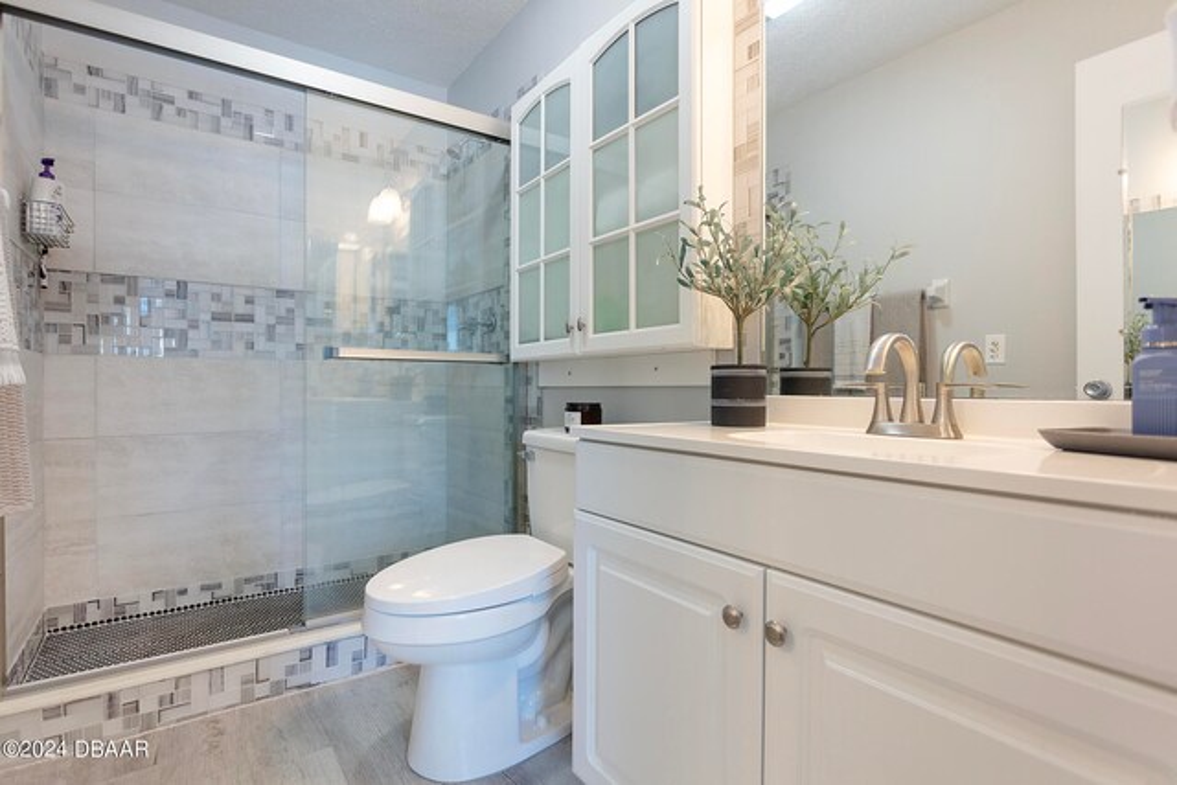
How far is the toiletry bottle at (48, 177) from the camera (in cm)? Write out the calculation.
Edges: (47, 157), (47, 202)
Actual size: about 14.4 cm
Apparent size = 202 - 157 = 45 px
Focal length: about 570 px
Depth = focal length * actual size / apparent size = 570 * 14.4 / 45 = 182.4 cm
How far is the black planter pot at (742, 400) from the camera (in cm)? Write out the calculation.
Edges: (738, 364), (738, 427)
Actual size: about 13.4 cm
Apparent size = 427 - 364 = 63 px
Depth = focal length * actual size / apparent size = 570 * 13.4 / 63 = 121.2 cm
